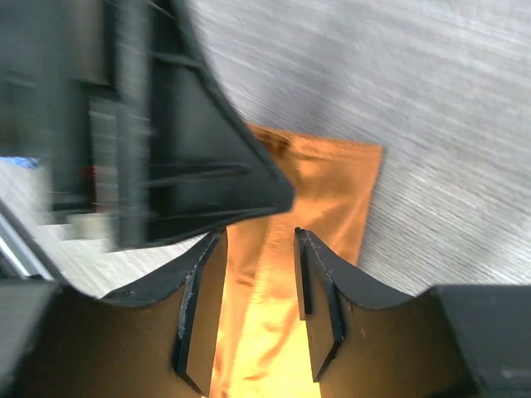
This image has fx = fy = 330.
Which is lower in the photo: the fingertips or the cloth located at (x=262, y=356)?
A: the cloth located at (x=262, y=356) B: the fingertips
A

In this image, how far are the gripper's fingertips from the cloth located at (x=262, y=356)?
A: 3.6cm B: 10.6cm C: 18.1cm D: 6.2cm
B

